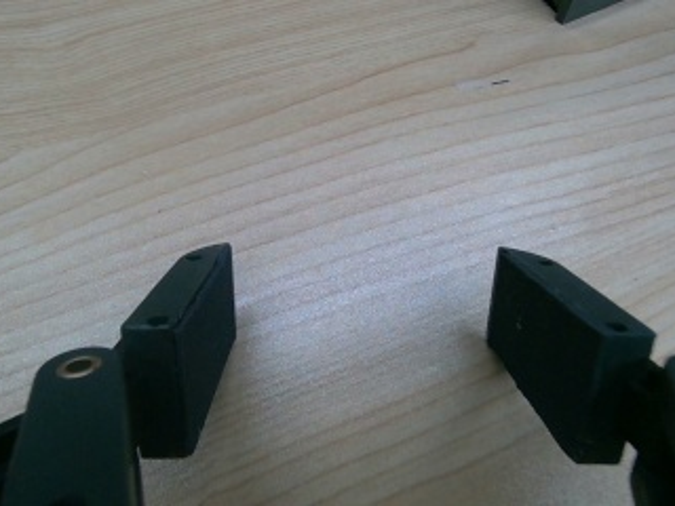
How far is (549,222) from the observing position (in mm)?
129

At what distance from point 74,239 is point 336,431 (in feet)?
0.28

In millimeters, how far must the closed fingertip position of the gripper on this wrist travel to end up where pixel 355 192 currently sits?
30

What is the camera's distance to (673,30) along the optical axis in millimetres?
176

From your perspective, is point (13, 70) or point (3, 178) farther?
point (13, 70)

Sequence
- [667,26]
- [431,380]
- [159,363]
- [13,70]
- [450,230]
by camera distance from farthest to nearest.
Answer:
[667,26] → [13,70] → [450,230] → [431,380] → [159,363]

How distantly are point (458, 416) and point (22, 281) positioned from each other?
11.1 cm

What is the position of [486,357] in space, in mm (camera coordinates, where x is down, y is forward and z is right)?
(25, 109, 35)

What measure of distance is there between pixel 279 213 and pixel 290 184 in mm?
11

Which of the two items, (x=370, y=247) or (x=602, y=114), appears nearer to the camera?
(x=370, y=247)

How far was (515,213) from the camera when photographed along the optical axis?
130mm

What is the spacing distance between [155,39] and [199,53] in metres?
0.02

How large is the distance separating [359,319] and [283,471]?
0.04 m

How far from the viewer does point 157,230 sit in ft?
0.40

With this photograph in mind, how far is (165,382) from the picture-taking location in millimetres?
66

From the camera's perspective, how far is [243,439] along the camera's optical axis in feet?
0.32

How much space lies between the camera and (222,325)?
0.282ft

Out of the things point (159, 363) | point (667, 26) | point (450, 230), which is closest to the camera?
point (159, 363)

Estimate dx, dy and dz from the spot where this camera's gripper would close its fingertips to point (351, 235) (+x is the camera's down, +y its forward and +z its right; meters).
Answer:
(-0.012, 0.010, -0.001)

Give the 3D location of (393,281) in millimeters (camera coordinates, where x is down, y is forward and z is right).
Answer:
(7, 118, 14)

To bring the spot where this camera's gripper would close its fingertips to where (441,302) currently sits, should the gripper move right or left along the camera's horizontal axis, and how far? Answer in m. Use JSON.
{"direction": "right", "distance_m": 0.021}

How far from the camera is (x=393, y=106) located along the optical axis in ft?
0.49

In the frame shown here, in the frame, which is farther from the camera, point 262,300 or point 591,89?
point 591,89

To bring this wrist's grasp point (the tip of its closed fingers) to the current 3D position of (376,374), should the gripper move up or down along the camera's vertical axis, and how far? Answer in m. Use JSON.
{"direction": "down", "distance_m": 0.020}

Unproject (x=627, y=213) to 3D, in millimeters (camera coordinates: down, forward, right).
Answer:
(-11, 132, 82)

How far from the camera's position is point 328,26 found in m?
0.17
